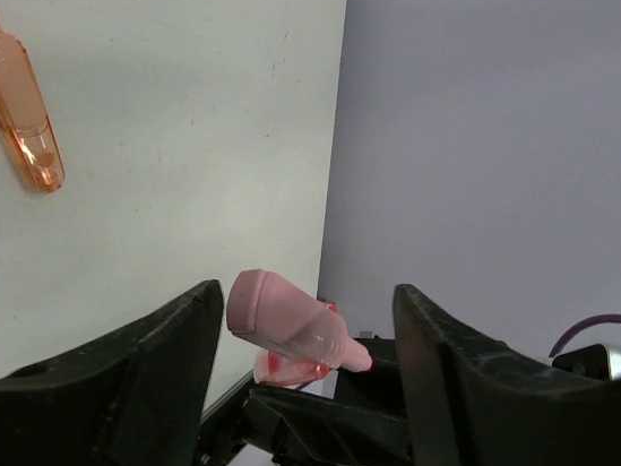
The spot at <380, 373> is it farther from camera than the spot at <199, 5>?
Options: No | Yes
No
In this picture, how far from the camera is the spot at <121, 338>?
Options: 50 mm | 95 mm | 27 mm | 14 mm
95 mm
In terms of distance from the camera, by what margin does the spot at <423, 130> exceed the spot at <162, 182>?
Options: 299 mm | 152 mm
299 mm
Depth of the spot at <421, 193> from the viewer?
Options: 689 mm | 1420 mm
689 mm
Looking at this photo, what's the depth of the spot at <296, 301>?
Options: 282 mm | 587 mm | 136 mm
136 mm
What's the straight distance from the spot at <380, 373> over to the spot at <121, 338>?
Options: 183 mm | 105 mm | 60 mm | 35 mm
183 mm
